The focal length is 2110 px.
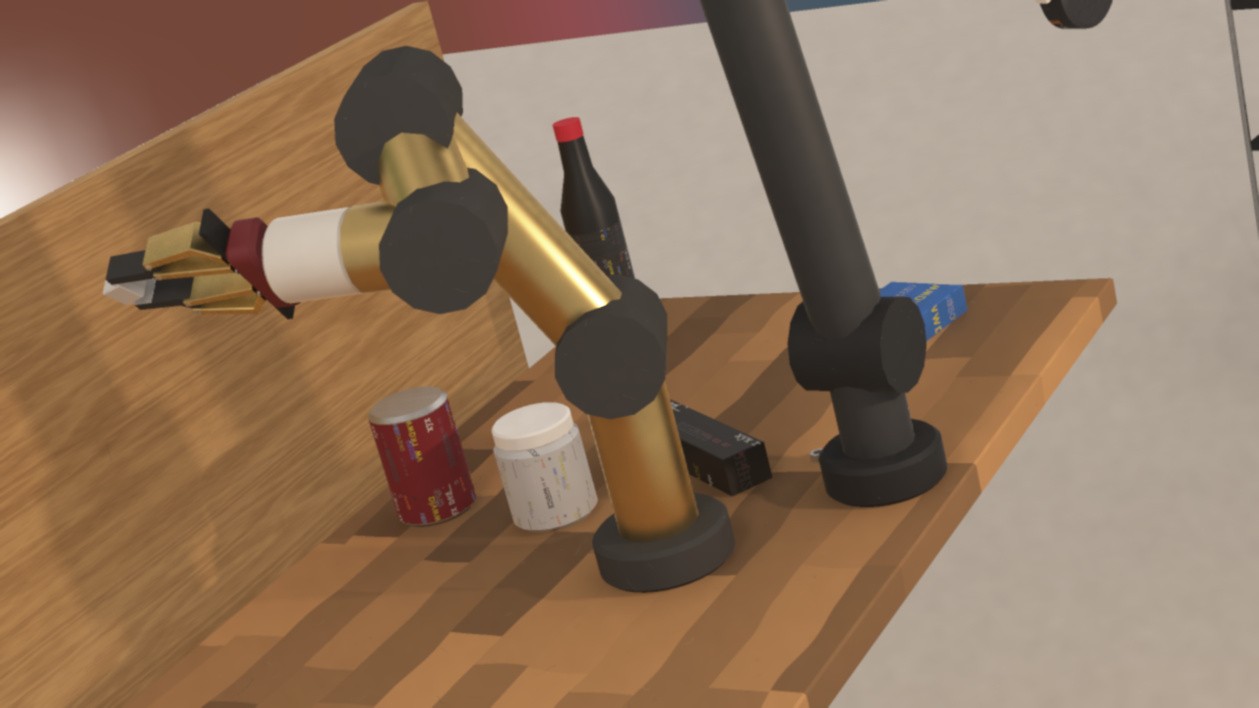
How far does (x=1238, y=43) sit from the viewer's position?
5.398 m

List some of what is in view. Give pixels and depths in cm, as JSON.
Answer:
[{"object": "jar", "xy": [543, 467], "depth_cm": 180.7}]

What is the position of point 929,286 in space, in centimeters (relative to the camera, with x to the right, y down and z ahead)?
(29.8, -6.7, 209.1)

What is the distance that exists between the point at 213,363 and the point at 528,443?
15.37 inches

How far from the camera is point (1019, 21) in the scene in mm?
6158

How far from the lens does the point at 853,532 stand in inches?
66.74

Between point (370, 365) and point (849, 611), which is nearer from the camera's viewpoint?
point (849, 611)

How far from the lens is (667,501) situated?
167.7cm

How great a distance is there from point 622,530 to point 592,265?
222 mm

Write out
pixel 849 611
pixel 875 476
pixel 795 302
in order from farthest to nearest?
pixel 795 302, pixel 875 476, pixel 849 611

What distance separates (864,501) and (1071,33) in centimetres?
440.5

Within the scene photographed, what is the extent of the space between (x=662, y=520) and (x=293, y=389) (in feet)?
1.912

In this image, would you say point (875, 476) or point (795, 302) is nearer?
point (875, 476)

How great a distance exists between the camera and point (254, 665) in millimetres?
1732

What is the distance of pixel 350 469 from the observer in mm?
2199

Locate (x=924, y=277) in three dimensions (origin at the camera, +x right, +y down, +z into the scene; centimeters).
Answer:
(60.8, -15.7, 435.8)

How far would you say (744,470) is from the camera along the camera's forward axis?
5.946 ft

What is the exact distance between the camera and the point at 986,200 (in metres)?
4.726
